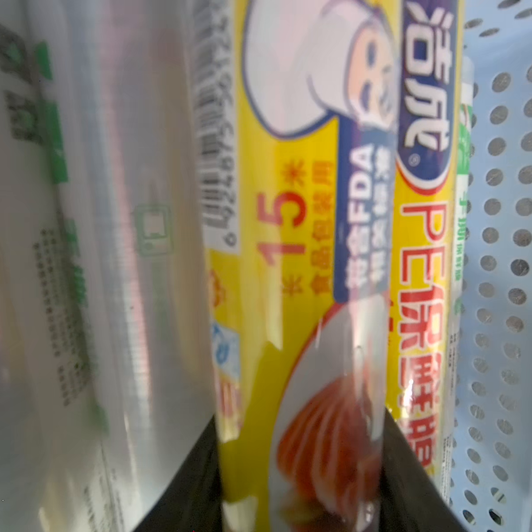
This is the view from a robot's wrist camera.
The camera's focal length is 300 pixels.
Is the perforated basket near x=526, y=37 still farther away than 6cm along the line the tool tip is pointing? Yes.
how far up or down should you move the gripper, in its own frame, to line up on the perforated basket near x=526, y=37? You'd move 4.4in up.
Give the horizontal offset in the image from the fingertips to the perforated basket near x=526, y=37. Something like 4.1in right.
